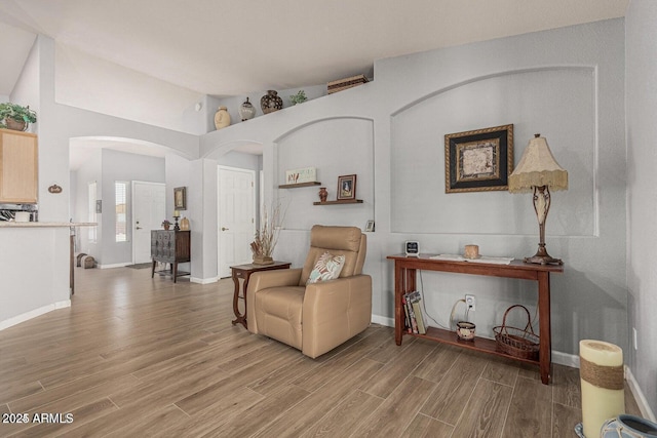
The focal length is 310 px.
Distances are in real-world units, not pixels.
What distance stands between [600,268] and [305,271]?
2.45 meters

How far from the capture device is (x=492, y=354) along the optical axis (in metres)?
2.58

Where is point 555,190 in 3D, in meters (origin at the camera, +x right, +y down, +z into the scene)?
(1.59, -0.20, 2.20)

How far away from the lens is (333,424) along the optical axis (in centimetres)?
173

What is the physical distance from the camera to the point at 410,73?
323 cm

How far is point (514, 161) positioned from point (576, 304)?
1228 mm

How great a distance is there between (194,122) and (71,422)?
5068 mm

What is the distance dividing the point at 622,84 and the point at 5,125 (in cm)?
618

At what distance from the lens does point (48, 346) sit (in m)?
2.77

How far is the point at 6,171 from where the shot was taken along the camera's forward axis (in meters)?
3.69

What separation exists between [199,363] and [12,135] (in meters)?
3.65

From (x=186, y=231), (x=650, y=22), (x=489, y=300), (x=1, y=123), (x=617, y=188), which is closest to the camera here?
(x=650, y=22)

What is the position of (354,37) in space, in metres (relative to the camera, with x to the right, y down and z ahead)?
(0.26, -1.79, 3.09)

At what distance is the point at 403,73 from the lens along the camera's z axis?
10.7ft

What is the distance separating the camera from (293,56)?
3.58 meters

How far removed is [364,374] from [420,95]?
103 inches

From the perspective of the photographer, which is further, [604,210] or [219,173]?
[219,173]

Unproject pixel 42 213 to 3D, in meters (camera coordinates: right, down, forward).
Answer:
(-3.51, -0.06, 3.85)

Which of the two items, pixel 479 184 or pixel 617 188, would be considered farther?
pixel 479 184

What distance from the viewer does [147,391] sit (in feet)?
6.73

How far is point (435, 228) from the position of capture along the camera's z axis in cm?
313

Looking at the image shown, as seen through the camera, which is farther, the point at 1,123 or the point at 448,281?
the point at 1,123

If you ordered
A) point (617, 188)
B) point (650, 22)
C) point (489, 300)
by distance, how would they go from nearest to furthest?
point (650, 22), point (617, 188), point (489, 300)
